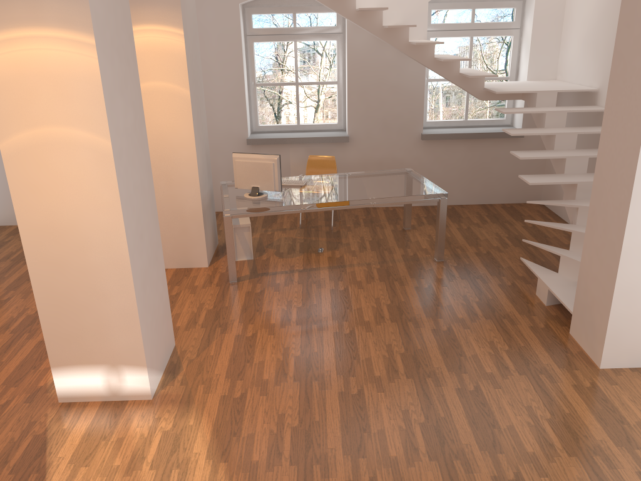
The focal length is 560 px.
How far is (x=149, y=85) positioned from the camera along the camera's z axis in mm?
5179

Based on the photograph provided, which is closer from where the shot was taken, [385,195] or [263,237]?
[385,195]

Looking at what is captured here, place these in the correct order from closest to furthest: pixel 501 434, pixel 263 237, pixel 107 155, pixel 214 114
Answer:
pixel 107 155 → pixel 501 434 → pixel 263 237 → pixel 214 114

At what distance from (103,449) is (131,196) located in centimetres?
153

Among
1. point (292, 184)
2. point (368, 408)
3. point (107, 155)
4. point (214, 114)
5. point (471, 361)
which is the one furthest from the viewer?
point (214, 114)

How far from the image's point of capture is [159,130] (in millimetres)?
5330

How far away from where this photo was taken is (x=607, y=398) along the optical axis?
3.67 meters

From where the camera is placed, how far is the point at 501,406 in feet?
11.8

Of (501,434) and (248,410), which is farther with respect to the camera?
(248,410)

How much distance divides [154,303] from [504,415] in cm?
246

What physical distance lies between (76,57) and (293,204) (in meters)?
2.66

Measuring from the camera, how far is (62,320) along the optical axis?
3.54 m

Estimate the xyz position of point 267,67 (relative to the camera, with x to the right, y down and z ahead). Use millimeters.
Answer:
(-856, -2800, 8980)

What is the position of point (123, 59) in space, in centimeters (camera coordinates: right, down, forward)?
(-120, -111, 339)

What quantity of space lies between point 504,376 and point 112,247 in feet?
9.10

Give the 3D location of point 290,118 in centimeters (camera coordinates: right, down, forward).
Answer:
(-50, -204, 928)

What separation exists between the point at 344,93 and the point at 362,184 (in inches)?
79.9

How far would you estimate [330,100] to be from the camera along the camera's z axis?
919 cm

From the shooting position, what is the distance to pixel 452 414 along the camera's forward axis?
3550 millimetres

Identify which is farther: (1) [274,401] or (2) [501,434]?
(1) [274,401]

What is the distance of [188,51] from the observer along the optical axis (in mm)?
5180

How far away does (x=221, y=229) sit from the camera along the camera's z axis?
694 cm

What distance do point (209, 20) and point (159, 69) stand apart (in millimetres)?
1976
